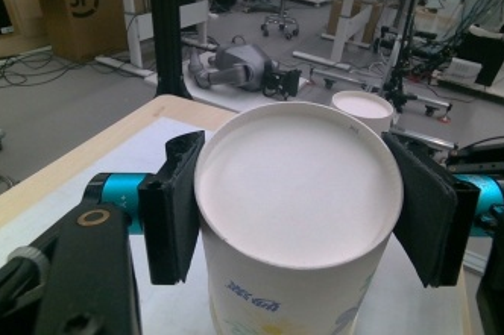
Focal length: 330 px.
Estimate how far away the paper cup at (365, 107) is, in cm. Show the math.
True size ≈ 5.3 cm
Edge pixels: (341, 92), (391, 123)
Size in the image = sqrt((391 - 341)^2 + (123 - 92)^2) = 59 px
Depth = focal length * true size / size in the image = 330 * 5.3 / 59 = 29.6 cm
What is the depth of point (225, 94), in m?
2.023
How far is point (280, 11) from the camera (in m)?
3.704
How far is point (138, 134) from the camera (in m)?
0.559
